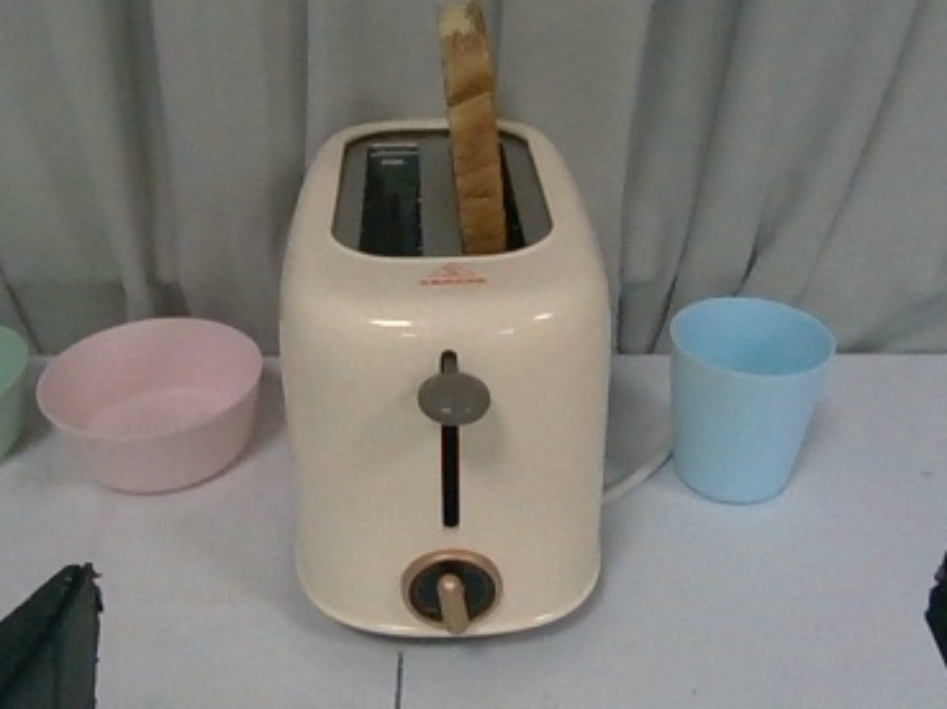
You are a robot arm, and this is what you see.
If the cream toaster were slid straight toward the blue cup, would it move left or right across the image?
=> right
Suppose you skip the cream toaster except when it is nearer the camera than the blue cup. Do you skip the cream toaster?
=> no
To move the view from the blue cup over to the cream toaster, should the camera pan left or right?
=> left
